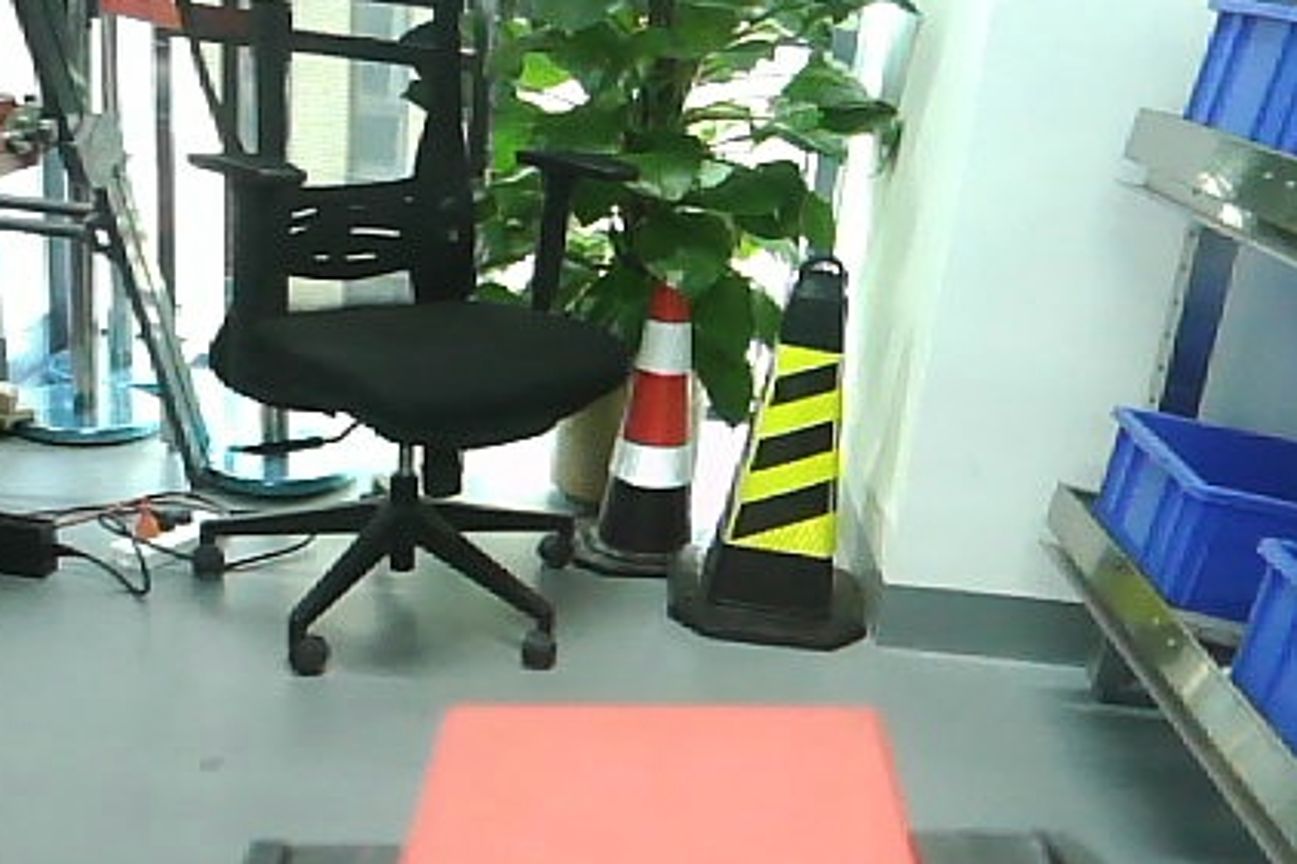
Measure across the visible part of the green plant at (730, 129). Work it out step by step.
Actual size ≈ 73.9 cm
Opposite edges: (496, 129), (895, 129)
Size in the image = 895 − 496 = 399 px
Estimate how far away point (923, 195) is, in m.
2.451
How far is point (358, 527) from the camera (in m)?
2.458
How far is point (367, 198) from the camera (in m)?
2.448
